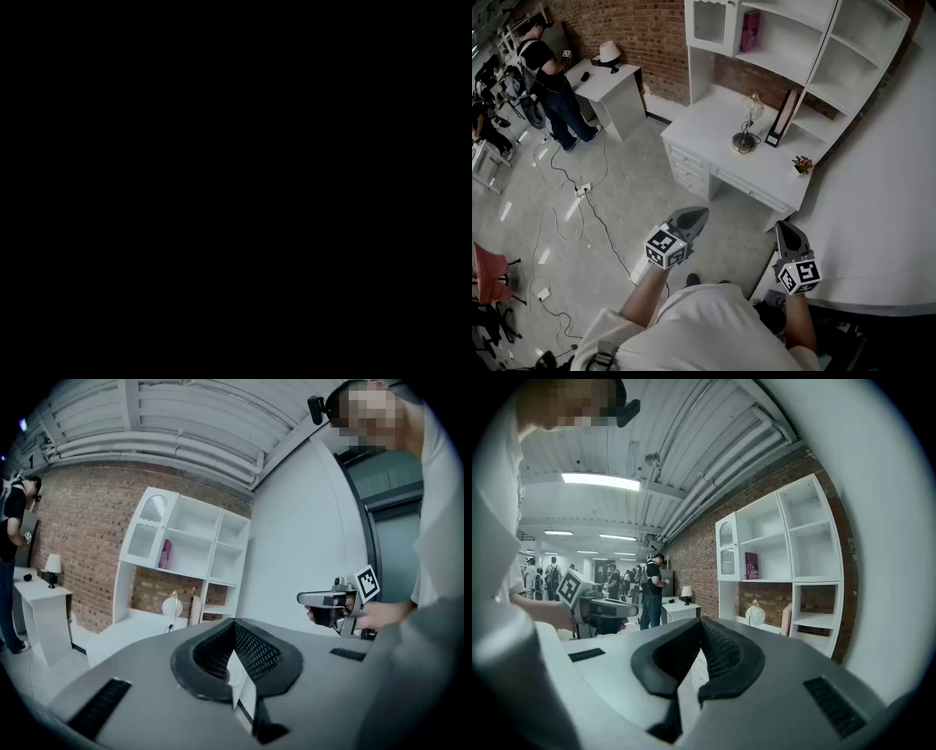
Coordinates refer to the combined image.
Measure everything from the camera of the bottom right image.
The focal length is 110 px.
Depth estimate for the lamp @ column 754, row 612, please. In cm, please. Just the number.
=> 64
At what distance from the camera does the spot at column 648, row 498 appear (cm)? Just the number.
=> 203
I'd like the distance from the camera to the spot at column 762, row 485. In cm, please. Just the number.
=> 103
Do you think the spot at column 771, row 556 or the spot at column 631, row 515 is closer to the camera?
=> spot at column 771, row 556
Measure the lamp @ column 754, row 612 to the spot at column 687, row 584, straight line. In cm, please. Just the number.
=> 192
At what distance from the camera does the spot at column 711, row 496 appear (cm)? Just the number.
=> 158
